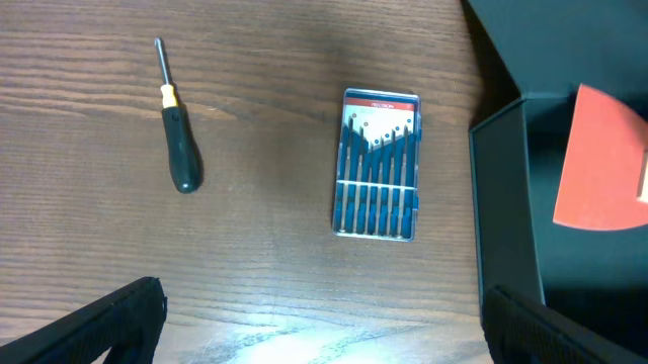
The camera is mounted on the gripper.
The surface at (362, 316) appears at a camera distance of 28.2 cm.
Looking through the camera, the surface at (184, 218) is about 28.6 cm away.
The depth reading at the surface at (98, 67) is 30.2 cm.
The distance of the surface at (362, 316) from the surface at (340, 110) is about 18.5 cm.
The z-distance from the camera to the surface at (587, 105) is 23.1 cm.
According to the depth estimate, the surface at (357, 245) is 29.0 cm from the camera.
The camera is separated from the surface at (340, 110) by 30.7 cm.
